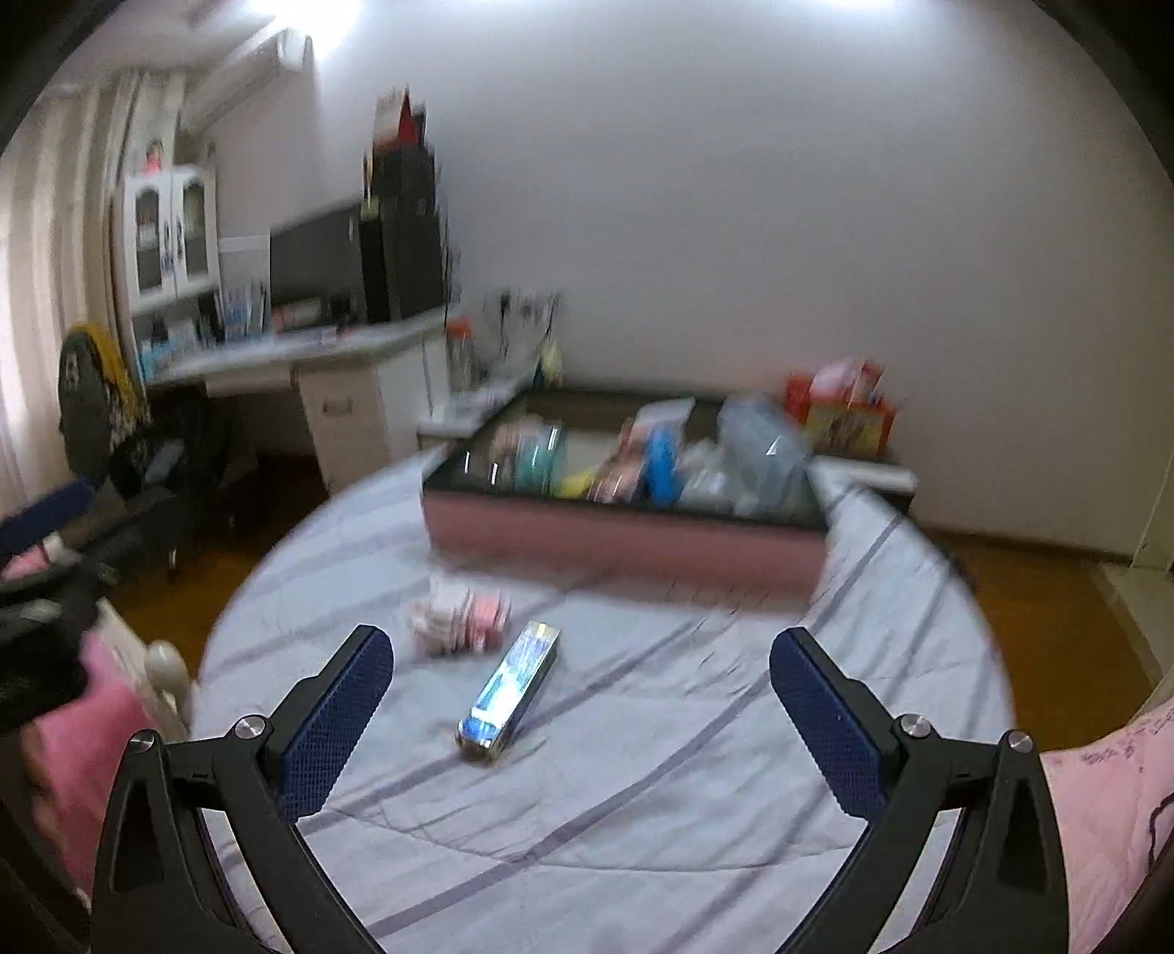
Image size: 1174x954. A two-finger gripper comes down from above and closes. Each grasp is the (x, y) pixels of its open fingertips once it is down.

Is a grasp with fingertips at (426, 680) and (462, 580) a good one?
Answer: Yes

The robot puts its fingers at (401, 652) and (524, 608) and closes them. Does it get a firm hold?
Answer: Yes

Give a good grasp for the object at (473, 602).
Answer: [[444, 671], [475, 589]]

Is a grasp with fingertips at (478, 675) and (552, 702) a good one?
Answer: Yes

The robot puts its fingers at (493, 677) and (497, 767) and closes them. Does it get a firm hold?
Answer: No

